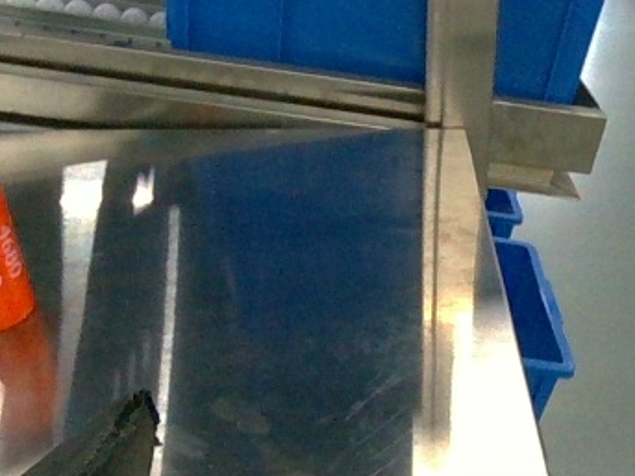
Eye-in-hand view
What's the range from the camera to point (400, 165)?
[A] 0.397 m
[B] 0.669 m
B
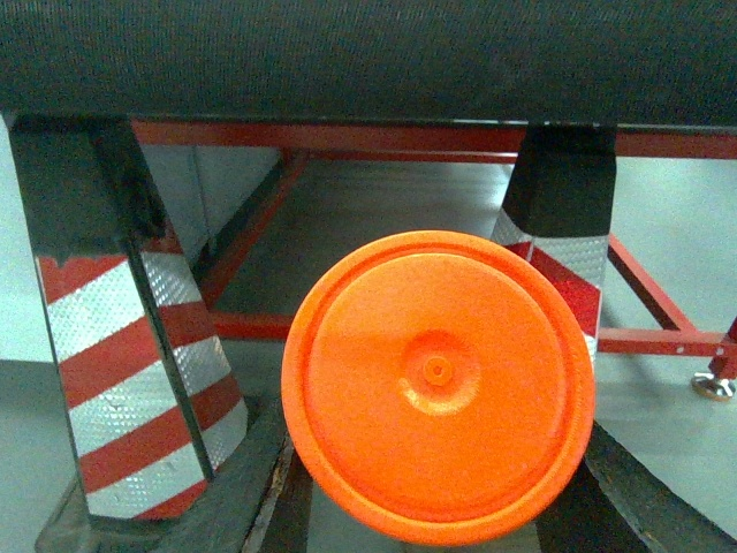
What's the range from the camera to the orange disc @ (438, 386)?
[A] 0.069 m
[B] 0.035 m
A
